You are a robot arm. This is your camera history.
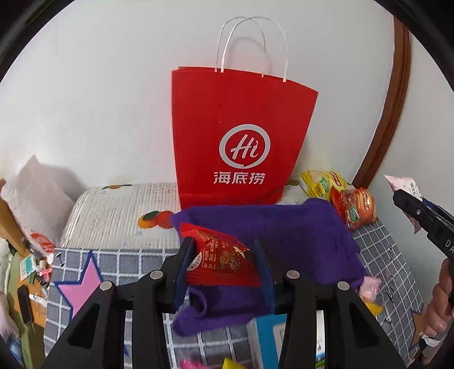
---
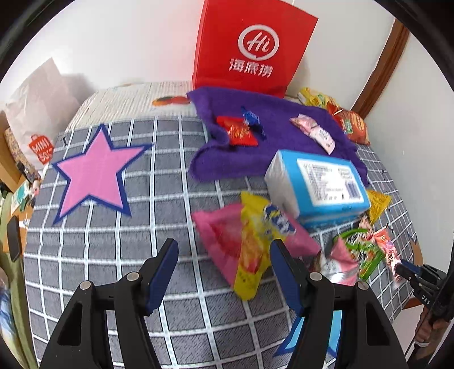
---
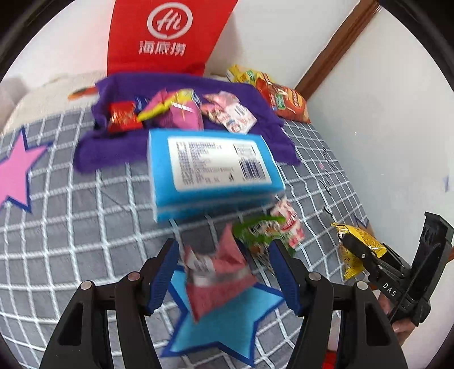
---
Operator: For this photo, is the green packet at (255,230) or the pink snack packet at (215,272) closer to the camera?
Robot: the pink snack packet
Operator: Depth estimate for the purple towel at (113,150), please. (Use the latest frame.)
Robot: about 17.4 cm
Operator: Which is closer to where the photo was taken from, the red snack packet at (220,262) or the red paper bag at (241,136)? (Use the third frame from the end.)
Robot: the red snack packet
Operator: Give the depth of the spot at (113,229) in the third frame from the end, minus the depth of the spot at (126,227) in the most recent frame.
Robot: 13.3 cm
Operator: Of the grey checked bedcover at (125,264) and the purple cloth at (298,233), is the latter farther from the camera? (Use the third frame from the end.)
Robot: yes
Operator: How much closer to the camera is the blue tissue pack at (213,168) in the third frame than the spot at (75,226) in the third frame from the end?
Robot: 10.4 cm
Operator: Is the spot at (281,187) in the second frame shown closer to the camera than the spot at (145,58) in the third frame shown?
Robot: yes
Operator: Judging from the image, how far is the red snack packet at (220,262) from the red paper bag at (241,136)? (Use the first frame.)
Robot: about 20.7 cm
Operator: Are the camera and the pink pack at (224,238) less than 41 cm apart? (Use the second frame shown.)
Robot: yes
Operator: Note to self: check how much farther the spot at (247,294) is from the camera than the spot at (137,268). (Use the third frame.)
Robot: about 2.8 cm
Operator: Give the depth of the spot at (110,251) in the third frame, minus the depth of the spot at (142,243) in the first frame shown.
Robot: -14.2 cm
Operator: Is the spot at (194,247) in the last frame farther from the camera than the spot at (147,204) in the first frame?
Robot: no
